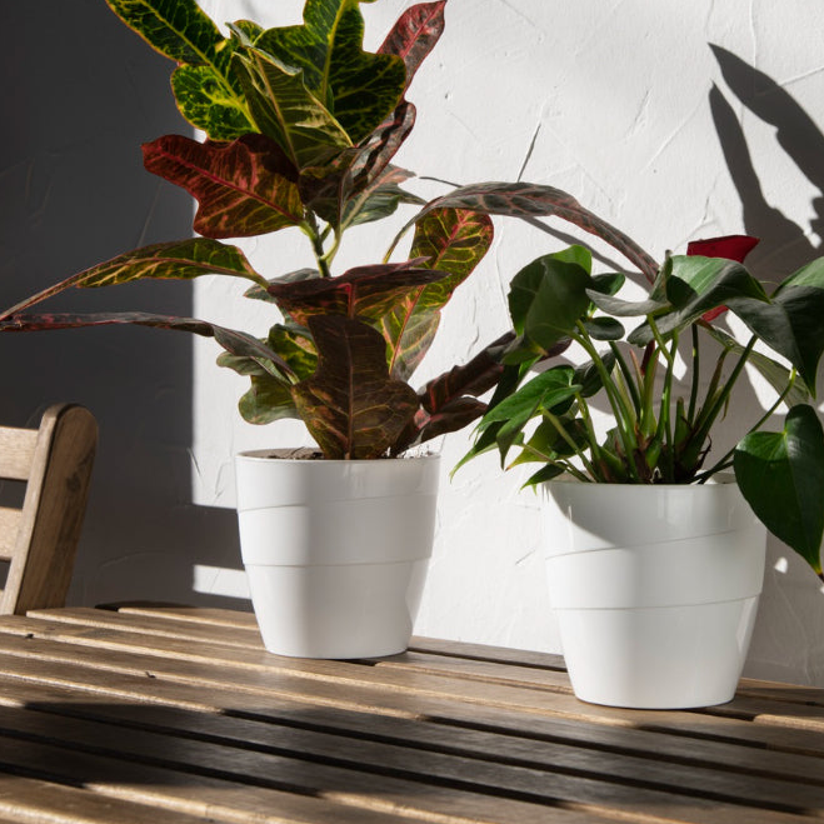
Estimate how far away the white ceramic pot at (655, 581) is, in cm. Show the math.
Edges: (546, 585), (762, 585)
True size ≈ 15.4 cm
Size in pixels = 762 - 546 = 216 px
Focal length ≈ 1530 px
Depth = focal length * true size / size in pixels = 1530 * 15.4 / 216 = 109.1 cm
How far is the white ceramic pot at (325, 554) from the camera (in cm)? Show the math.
Edges: (337, 460), (337, 659)
True size ≈ 16.7 cm
Size in pixels = 659 - 460 = 199 px
Depth = focal length * true size / size in pixels = 1530 * 16.7 / 199 = 128.4 cm
